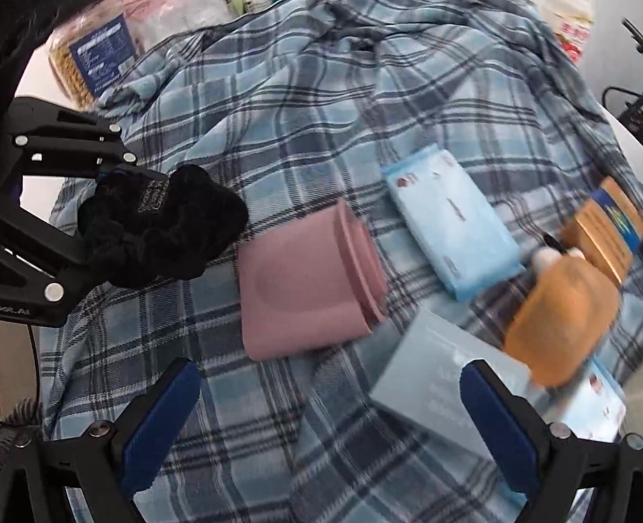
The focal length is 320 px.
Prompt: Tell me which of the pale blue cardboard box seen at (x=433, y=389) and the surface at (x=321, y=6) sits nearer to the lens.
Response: the pale blue cardboard box seen at (x=433, y=389)

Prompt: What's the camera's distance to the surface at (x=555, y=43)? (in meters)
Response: ~0.187 meters

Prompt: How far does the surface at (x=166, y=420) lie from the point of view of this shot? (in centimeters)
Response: ~8.0 centimeters

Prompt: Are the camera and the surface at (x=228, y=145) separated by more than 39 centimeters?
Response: no

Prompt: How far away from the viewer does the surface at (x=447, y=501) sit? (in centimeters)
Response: ~10.3 centimeters

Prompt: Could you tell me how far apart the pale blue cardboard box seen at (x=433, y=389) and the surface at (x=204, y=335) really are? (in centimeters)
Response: ~11.2 centimeters

